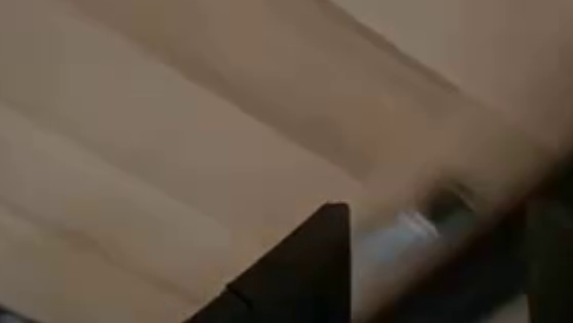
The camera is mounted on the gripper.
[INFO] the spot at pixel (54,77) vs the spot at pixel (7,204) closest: spot at pixel (54,77)
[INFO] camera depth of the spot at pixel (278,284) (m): 0.08
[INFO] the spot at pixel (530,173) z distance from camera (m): 0.19
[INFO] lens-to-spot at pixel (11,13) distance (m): 0.20
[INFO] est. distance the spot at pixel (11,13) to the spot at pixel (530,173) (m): 0.16
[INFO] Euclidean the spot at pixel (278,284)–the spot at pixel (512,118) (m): 0.12
